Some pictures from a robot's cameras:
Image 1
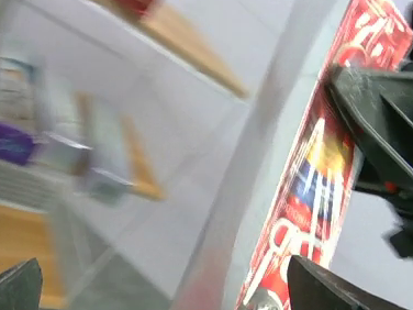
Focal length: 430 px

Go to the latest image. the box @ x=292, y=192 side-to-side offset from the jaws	right: 2.3 inches
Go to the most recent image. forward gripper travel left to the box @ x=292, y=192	2.1 inches
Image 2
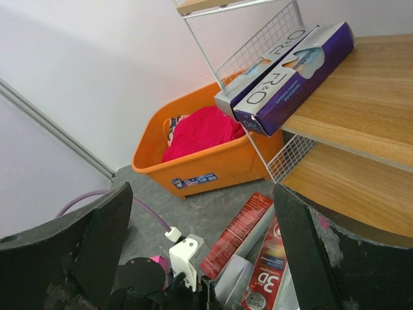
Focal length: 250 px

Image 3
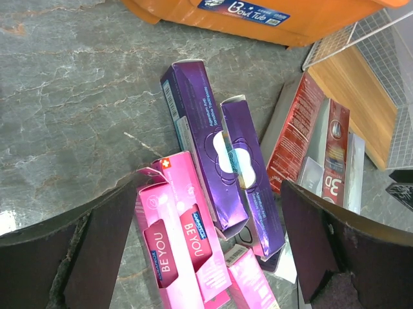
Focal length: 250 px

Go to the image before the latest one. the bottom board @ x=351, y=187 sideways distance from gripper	right: 11.0 inches
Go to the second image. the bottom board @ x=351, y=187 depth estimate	18.5 inches
